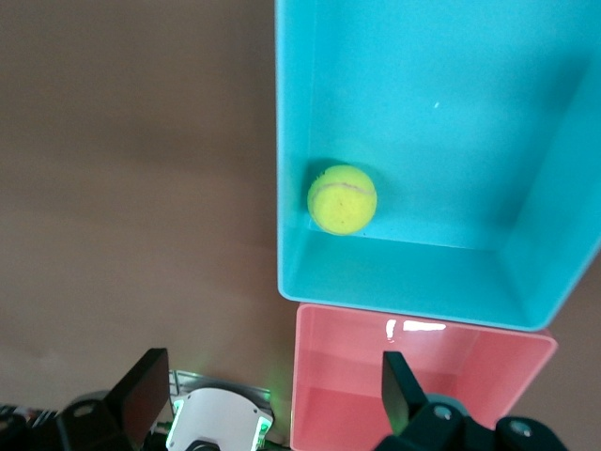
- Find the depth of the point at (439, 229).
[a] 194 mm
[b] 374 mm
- [b]
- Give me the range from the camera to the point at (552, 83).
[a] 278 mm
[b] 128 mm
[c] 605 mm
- [a]
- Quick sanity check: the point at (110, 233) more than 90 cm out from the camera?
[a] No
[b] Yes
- [a]
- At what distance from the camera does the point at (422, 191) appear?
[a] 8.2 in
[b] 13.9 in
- [b]
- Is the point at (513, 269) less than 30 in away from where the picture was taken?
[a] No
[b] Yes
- [b]
